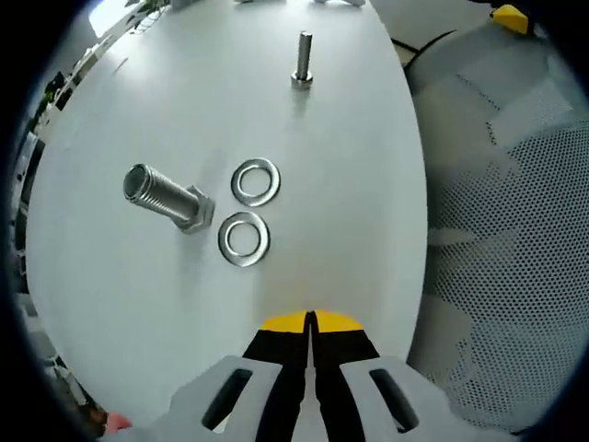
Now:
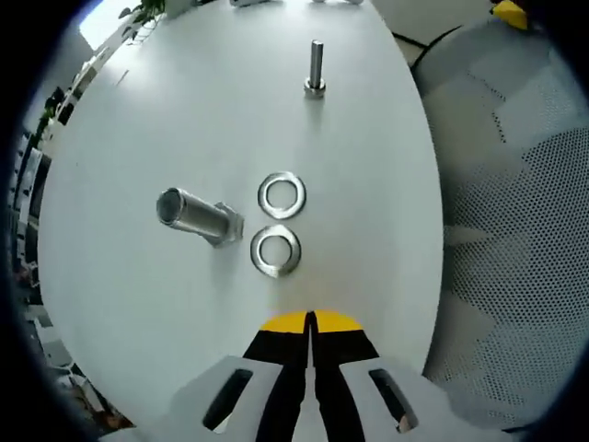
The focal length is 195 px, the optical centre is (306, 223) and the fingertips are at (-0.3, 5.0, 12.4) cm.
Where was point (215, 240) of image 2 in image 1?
[183, 224]
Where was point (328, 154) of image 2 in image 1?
[308, 144]
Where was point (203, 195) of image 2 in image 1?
[176, 179]
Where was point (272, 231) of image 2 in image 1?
[242, 218]
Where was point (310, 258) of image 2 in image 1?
[280, 248]
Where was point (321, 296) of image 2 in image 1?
[292, 289]
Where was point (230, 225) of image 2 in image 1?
[199, 209]
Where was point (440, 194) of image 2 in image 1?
[424, 193]
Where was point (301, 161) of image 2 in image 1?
[279, 150]
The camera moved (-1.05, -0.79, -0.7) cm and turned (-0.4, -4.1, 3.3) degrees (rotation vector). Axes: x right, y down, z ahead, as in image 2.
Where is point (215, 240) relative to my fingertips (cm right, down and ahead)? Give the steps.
Same point in image 1: (183, 224)
Lens distortion: too large to triangulate
Depth ≈ 13.3 cm
Right of the camera ≈ -6.7 cm
Down from the camera ≈ 1.3 cm
From the fingertips = (right, down, depth) - fingertips = (-6.7, 1.3, 13.3) - (-0.3, 5.0, 12.4) = (-6.4, -3.7, 0.9) cm
Between the fingers? no
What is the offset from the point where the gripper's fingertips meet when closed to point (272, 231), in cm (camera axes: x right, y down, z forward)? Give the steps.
Same point in image 1: (242, 218)
Lens distortion: too large to triangulate
Depth ≈ 14.2 cm
Right of the camera = (x - centre x) × depth / focal length = (272 - 306) × 14.2 / 195 = -2.5 cm
Down from the camera = (y - centre y) × depth / focal length = (231 - 223) × 14.2 / 195 = 0.6 cm
From the fingertips = (right, down, depth) - fingertips = (-2.5, 0.6, 14.2) - (-0.3, 5.0, 12.4) = (-2.2, -4.4, 1.8) cm
Between the fingers? no
